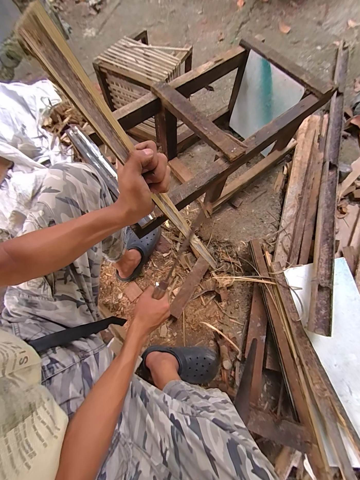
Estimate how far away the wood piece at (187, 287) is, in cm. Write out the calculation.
Edges: (205, 260), (171, 316)
True size ≈ 26.8 cm
Size in pixels = √((205 − 171)² + (316 − 260)²) = 66 px
Focal length ≈ 190 px
Distance from the camera = focal length × true size / size in pixels = 190 × 26.8 / 66 = 77.2 cm
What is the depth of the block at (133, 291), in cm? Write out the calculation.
Edges: (126, 284), (137, 298)
True size ≈ 7.7 cm
Size in pixels = √((137 − 126)² + (298 − 284)²) = 18 px
Distance from the camera = focal length × true size / size in pixels = 190 × 7.7 / 18 = 81.3 cm
